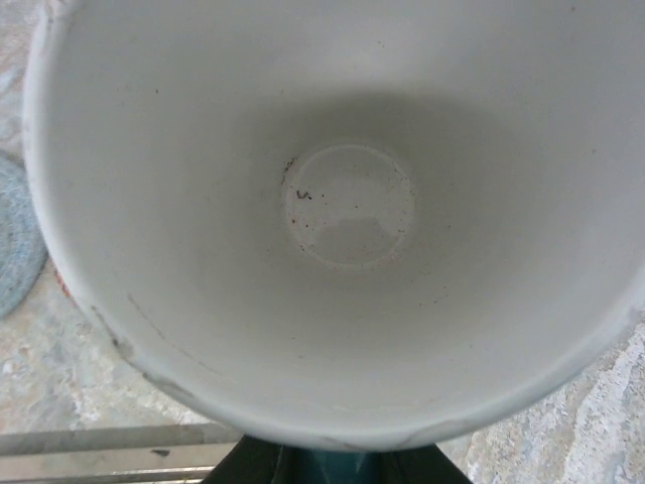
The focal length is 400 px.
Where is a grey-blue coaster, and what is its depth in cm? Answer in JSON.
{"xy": [23, 252], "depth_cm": 22.0}
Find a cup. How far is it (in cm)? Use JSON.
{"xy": [348, 221], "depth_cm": 14.6}
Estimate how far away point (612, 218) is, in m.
0.063
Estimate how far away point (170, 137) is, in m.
0.077
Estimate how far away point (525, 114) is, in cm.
8.6
